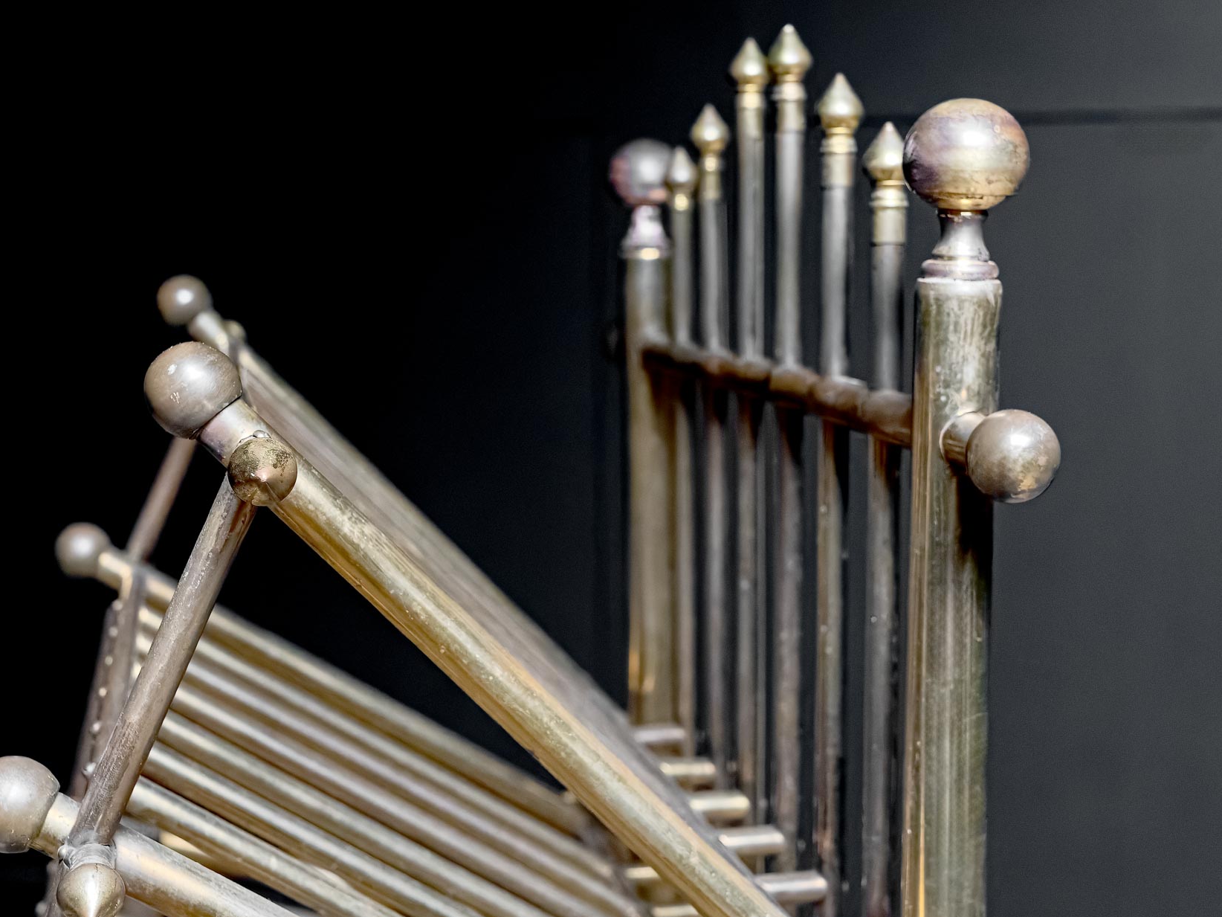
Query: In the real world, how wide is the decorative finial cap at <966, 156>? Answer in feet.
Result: roughly 0.2 feet
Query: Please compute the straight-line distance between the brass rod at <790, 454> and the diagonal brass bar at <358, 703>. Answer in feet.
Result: roughly 1.2 feet
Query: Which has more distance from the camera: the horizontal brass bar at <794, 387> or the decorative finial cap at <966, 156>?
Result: the horizontal brass bar
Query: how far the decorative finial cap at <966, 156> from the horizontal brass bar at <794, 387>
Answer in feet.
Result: roughly 0.9 feet
